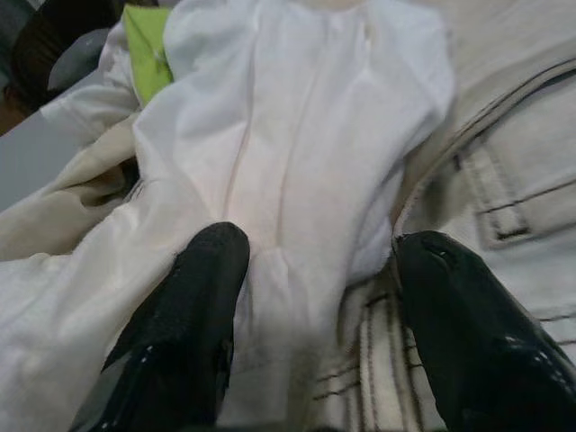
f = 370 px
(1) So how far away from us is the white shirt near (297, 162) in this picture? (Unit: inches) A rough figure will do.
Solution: 5 in
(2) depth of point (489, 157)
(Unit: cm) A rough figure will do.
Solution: 11 cm
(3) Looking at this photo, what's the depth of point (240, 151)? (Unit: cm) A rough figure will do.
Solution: 14 cm
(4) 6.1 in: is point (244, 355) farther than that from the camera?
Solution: no
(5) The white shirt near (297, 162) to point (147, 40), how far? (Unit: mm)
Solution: 154 mm
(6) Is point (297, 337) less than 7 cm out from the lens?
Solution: no
